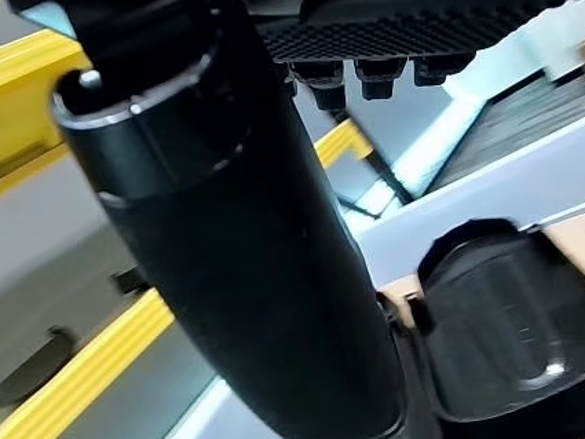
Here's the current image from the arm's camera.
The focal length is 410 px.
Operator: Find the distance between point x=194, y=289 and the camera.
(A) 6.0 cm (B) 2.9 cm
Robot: A
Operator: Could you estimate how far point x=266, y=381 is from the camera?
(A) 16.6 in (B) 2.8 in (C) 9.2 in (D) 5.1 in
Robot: B
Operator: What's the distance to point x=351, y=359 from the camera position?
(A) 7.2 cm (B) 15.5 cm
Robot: A
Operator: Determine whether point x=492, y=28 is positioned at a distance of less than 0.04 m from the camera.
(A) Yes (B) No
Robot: B
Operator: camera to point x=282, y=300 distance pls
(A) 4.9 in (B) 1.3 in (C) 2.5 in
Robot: C
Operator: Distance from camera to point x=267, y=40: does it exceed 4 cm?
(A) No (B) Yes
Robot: B
